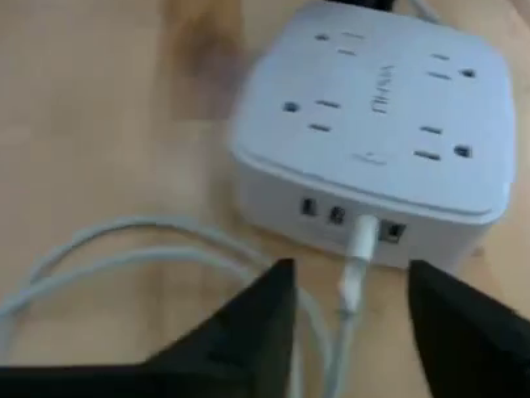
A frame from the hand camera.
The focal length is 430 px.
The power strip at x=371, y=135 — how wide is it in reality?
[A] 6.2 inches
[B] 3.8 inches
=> B
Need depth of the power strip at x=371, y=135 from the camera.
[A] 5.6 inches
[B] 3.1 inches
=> A
